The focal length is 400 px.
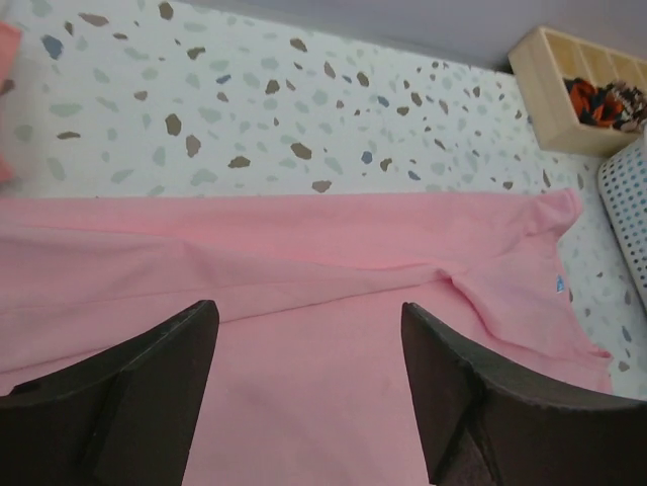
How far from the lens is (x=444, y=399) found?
0.315 ft

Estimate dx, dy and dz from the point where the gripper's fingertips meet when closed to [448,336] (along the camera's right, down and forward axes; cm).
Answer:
(4.0, 0.0, -4.1)

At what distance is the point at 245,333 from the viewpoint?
293 mm

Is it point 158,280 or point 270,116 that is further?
point 270,116

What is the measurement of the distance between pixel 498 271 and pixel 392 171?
0.520 ft

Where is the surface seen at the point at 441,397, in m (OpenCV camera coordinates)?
(0.028, 0.038, 0.099)

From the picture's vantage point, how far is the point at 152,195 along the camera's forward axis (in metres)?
0.297

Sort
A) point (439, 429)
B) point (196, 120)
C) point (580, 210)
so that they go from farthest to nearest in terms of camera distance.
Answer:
1. point (580, 210)
2. point (196, 120)
3. point (439, 429)

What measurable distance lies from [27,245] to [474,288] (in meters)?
0.370

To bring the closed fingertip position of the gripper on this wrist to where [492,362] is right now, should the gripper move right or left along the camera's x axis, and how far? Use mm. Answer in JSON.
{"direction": "right", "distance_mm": 45}

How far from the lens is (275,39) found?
1.303 feet

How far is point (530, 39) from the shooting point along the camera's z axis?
1.771 feet

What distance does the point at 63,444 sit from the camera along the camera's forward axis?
0.202ft

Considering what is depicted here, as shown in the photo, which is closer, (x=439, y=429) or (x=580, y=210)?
(x=439, y=429)

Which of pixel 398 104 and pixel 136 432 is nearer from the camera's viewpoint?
pixel 136 432

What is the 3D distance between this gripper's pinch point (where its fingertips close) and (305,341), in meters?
0.169

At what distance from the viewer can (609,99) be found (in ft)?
1.719

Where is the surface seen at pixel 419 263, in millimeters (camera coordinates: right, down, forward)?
(86, 17, 383)

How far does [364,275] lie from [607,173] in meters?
0.425

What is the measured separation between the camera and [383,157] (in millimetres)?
408

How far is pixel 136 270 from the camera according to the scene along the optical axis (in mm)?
277

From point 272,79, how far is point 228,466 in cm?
33.0

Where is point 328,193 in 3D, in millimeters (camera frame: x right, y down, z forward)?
(-2, -48, 365)

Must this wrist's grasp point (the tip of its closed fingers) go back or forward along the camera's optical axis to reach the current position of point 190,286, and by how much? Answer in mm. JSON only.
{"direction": "forward", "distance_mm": 140}

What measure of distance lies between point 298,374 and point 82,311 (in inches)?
6.09

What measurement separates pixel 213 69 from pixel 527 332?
15.98 inches

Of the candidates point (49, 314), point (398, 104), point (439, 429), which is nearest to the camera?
point (439, 429)
